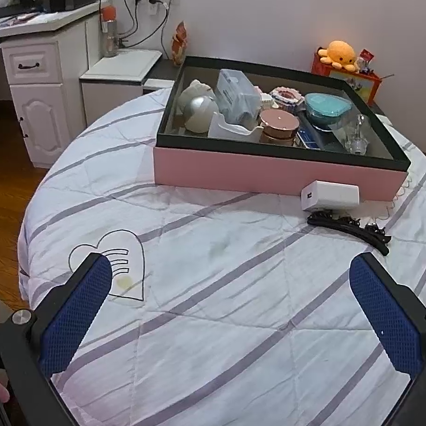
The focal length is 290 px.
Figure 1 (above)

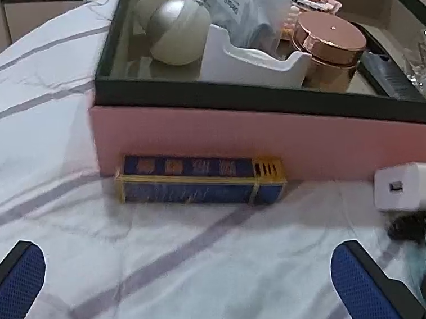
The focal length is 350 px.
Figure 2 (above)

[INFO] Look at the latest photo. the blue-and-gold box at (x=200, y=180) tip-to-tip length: 0.080 meters
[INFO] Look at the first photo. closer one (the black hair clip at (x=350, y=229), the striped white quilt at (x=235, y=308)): The striped white quilt
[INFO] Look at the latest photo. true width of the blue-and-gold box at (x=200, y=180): 0.022 meters
